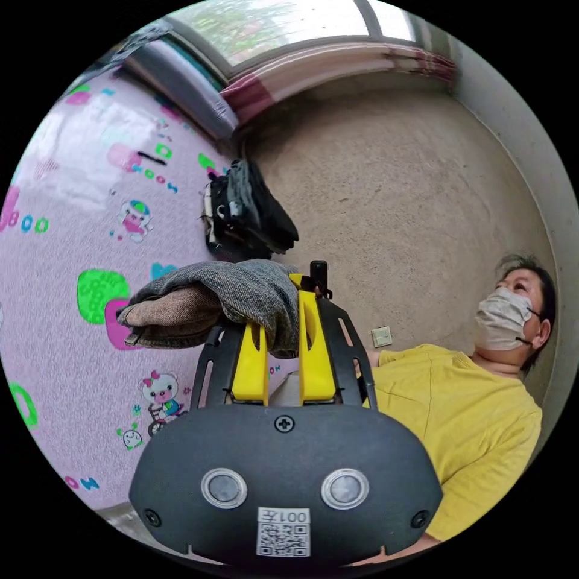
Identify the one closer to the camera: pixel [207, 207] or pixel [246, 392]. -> pixel [246, 392]
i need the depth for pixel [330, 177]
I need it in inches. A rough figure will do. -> 39
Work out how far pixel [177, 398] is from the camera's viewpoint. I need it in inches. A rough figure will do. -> 15
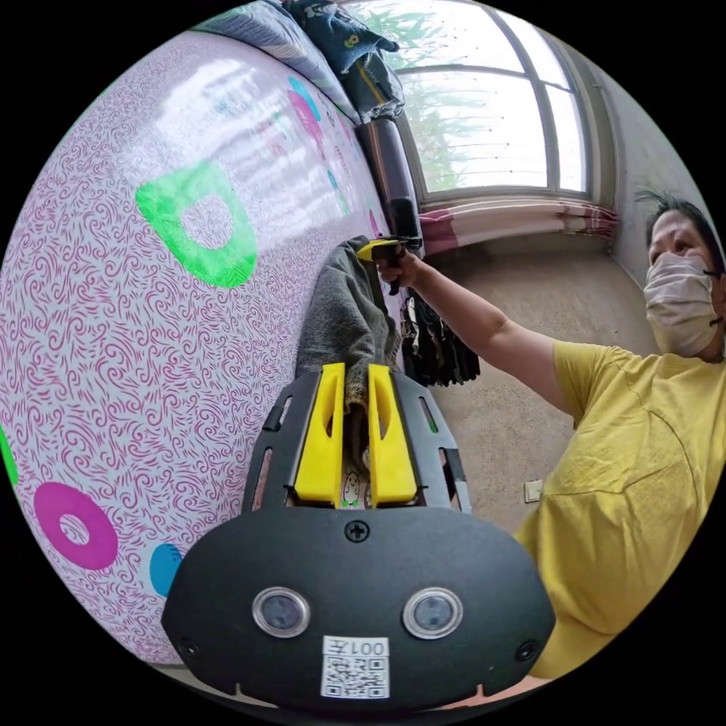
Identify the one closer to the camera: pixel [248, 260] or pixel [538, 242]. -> pixel [248, 260]
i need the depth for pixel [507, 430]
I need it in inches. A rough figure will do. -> 40
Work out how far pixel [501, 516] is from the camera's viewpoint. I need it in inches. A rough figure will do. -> 31
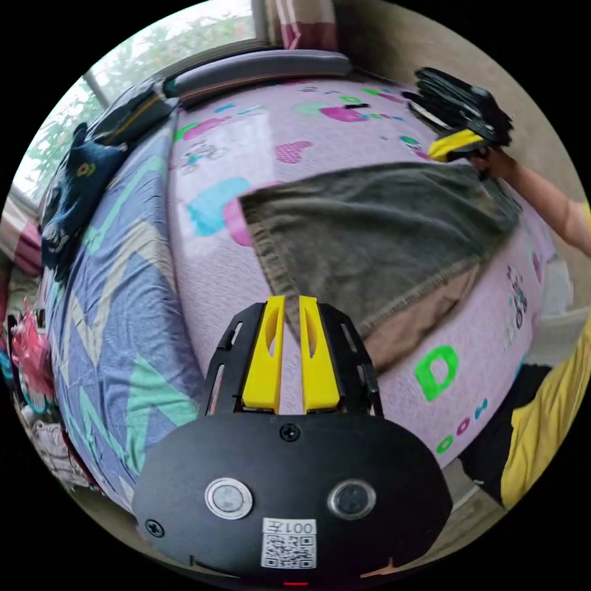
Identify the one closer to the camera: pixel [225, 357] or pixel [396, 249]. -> pixel [225, 357]
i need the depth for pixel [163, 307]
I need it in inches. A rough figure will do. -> 9
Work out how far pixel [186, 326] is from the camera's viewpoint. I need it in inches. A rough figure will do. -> 11
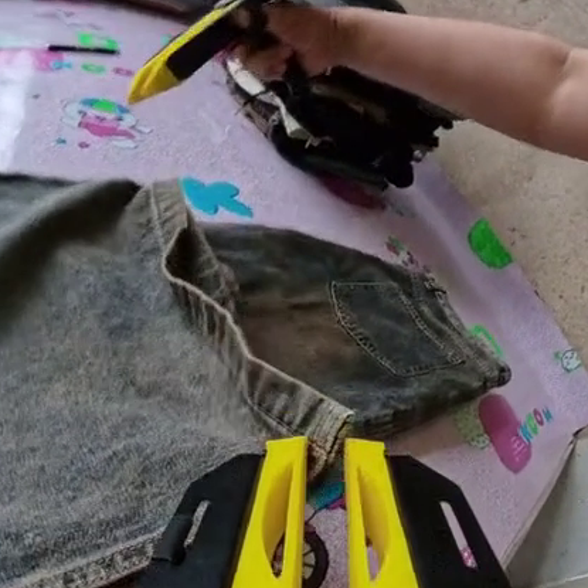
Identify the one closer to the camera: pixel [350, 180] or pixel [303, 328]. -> pixel [303, 328]
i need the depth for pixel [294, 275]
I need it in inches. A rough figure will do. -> 20
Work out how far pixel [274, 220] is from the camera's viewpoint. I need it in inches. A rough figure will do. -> 24
